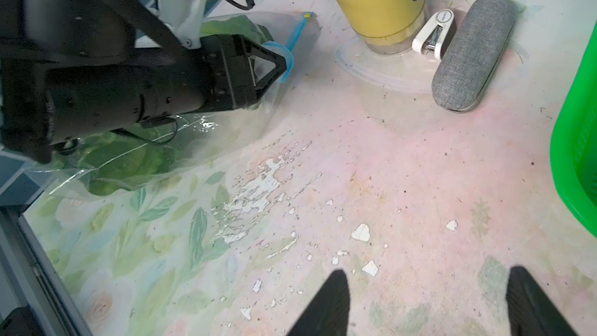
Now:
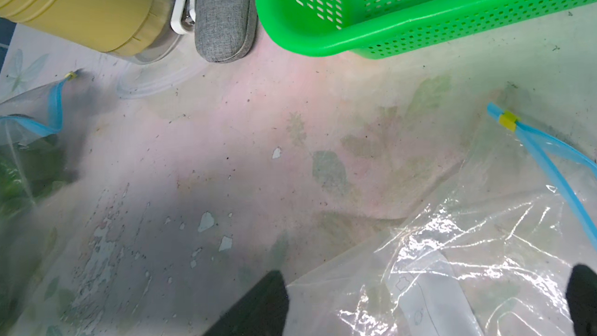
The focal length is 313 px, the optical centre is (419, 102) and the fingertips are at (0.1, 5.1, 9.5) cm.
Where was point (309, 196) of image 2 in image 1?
[466, 293]
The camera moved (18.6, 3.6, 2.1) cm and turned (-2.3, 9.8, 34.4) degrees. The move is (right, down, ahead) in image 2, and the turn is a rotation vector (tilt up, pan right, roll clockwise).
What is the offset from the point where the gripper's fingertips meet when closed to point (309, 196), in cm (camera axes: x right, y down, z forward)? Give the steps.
Match in image 1: (466, 293)
Lens distortion: small
Without the rotation = (466, 293) rotated by (2.3, -9.8, -34.4) degrees = (505, 229)
Parallax in x = 505 - 309 = 196 px
Pixels from centre = 505 - 419 = 86 px
Depth = (focal length · move right - pixels from centre · move ahead) / parallax = (313 · 18.6 - 86 · 2.1) / 196 = (5821.8 - 180.6) / 196 = 5641.2 / 196 = 28.8 cm
Right of the camera ≈ -10.1 cm
Down from the camera ≈ 8.1 cm
Offset = (right, down, depth) - fingertips = (-10.1, 8.1, 28.8) - (0.1, 5.1, 9.5) = (-10.2, 3.0, 19.3) cm
If I closed now, would that point be between the fingertips? no
